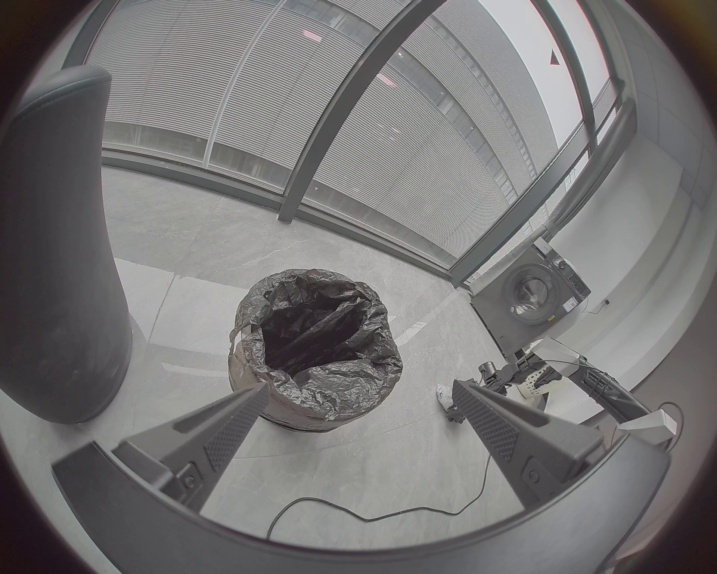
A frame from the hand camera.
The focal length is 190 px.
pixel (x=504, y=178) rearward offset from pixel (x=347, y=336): 0.707 metres.
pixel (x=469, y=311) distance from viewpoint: 1.453 metres.
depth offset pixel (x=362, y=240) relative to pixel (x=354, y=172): 0.241 metres.
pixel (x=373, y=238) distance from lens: 1.121 metres.
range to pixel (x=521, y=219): 1.191 metres.
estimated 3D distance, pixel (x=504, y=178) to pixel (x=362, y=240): 1.117 metres.
